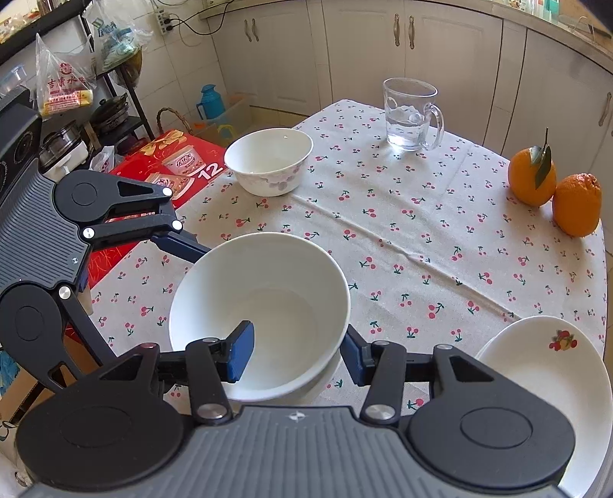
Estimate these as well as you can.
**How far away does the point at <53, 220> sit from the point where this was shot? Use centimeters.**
11.8

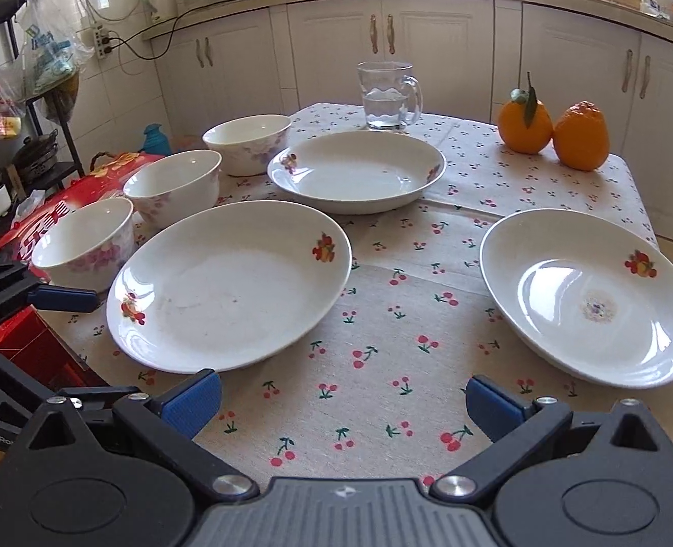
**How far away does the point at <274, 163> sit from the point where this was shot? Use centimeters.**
38.6

